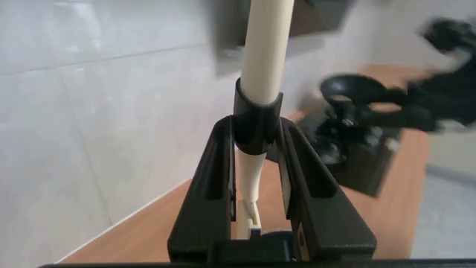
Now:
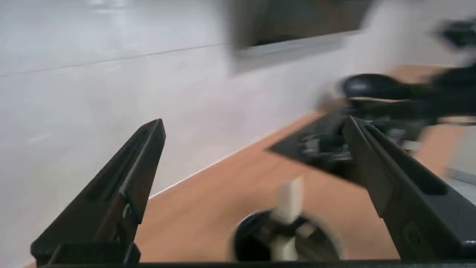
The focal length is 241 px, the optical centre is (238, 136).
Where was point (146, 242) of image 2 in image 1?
out of view
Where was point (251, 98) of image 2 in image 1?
hidden
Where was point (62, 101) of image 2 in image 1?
out of view
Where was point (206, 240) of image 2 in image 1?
out of view
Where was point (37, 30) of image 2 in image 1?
out of view
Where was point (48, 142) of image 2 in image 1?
out of view
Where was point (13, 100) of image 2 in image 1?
out of view
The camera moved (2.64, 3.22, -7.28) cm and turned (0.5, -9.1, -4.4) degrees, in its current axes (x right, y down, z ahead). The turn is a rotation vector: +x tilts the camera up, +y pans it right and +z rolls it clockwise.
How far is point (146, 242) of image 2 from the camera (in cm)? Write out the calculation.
Match in image 1: out of view, so can't triangulate
Depth by eye ~ 55.2 cm
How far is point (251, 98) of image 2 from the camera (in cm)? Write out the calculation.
Match in image 1: hidden, so can't triangulate
Depth by eye ~ 92.7 cm
